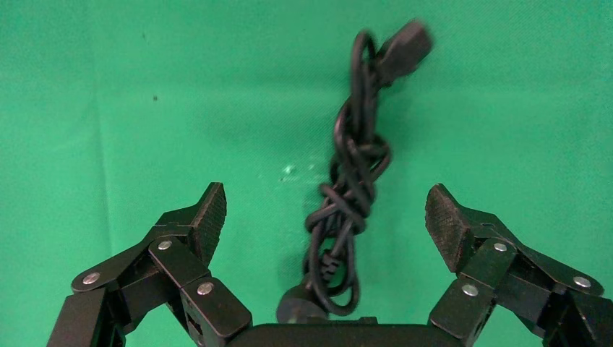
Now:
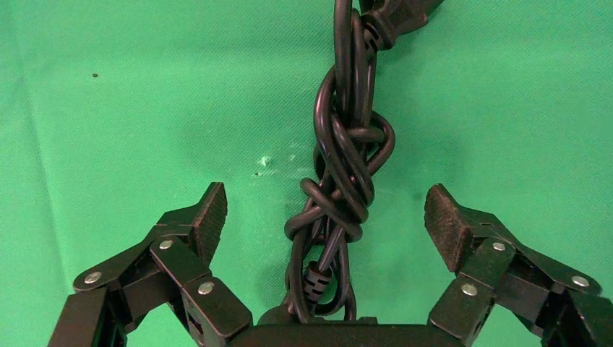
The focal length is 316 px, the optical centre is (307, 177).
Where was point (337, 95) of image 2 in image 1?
[350, 119]
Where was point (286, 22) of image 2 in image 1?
[311, 63]
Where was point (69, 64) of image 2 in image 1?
[134, 89]
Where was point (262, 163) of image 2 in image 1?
[287, 170]
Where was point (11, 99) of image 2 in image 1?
[85, 115]
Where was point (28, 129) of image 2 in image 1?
[95, 139]
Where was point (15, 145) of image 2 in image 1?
[83, 153]
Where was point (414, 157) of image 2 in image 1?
[408, 169]
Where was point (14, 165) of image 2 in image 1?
[80, 169]
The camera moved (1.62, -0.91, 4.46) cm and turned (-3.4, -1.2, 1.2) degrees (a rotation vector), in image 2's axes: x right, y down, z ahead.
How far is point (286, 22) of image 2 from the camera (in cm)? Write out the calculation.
Match in image 1: (311, 63)
Lens distortion: small
With the camera's turn undone = (311, 63) rotated by (3.4, 1.2, -1.2) degrees = (315, 41)
Disparity in x = 315 − 286 = 29 px
Pixels from centre = 315 − 307 = 8 px
Depth = (focal length × move right − pixels from centre × move ahead) ÷ disparity = (316 × 1.62 − 8 × 4.46) ÷ 29 = (511.92 − 35.68) ÷ 29 = 476.24 ÷ 29 = 16.4 cm
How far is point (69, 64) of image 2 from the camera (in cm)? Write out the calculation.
Match in image 1: (134, 89)
Lens distortion: small
With the camera's turn undone = (134, 89) rotated by (3.4, 1.2, -1.2) degrees = (137, 73)
Disparity in x = 137 − 69 = 68 px
Pixels from centre = 137 − 307 = -170 px
Depth = (focal length × move right − pixels from centre × move ahead) ÷ disparity = (316 × 1.62 − (-170) × 4.46) ÷ 68 = (511.92 − (-758.2)) ÷ 68 = 1270.12 ÷ 68 = 18.7 cm
